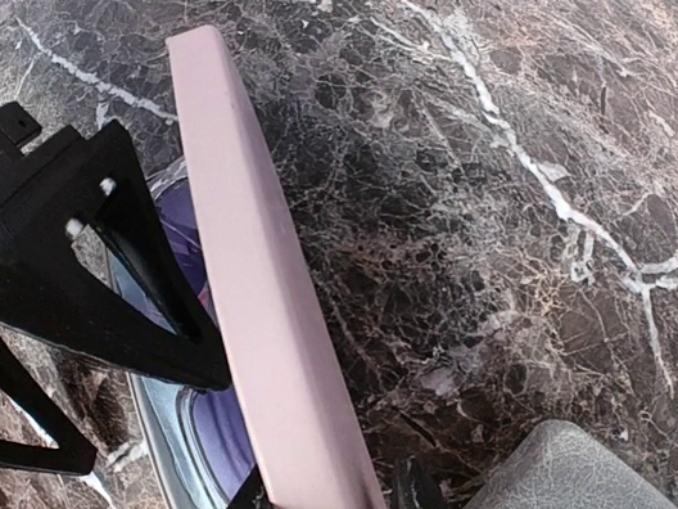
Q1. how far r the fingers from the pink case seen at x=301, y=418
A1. approx 2.9 cm

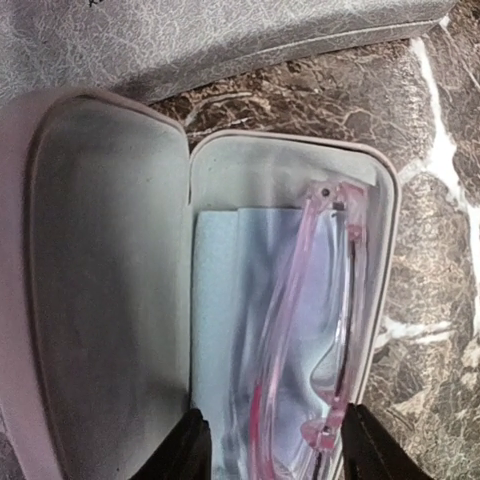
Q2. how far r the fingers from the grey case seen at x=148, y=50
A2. approx 11.2 cm

